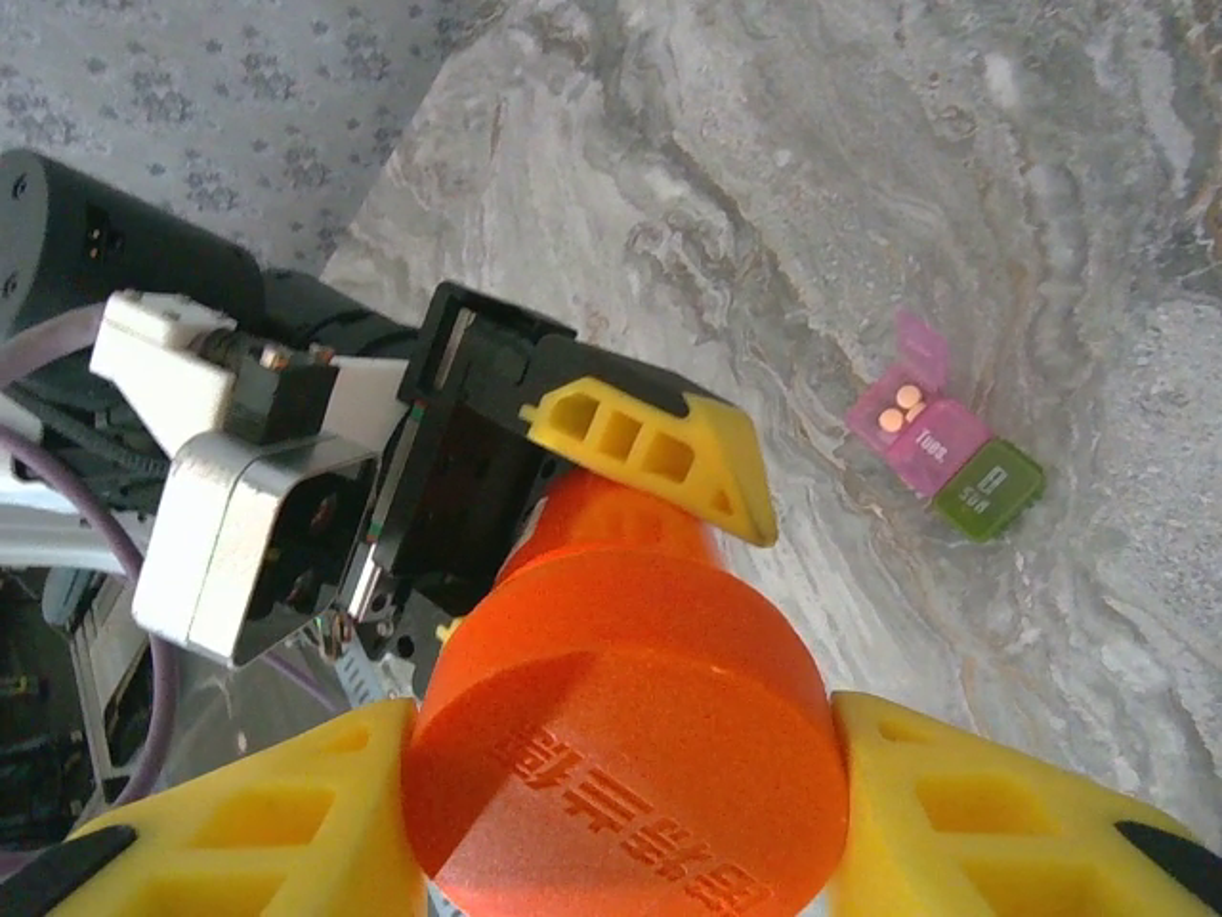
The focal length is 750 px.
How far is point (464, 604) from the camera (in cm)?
19.7
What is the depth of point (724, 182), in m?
0.45
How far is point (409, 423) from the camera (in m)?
0.19
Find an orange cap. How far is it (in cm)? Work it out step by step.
Pixel: (625, 753)
Opposite edges: (428, 695), (823, 695)
Size in pixels = 823 - 428 = 395 px
Real size ~ 4.3 cm
Depth = focal length * real size / size in pixels = 750 * 4.3 / 395 = 8.2 cm
